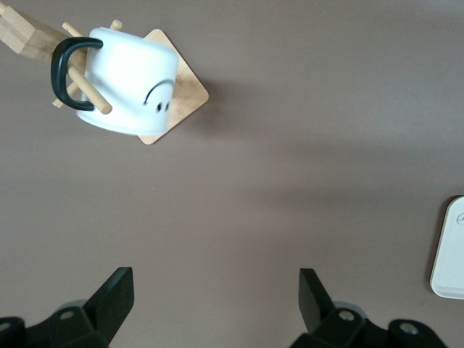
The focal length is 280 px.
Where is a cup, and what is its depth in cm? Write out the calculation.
Location: (131, 69)
Edges: (104, 127), (120, 32)
Apparent size = sqrt((120 - 104)**2 + (127 - 32)**2) = 96 px
Physical size ~ 8.7 cm
Distance = focal length * physical size / apparent size = 280 * 8.7 / 96 = 25.4 cm
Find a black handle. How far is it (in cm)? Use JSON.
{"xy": [65, 48], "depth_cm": 22.2}
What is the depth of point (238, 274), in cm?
60.7
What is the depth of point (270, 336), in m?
0.632
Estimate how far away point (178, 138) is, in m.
0.560
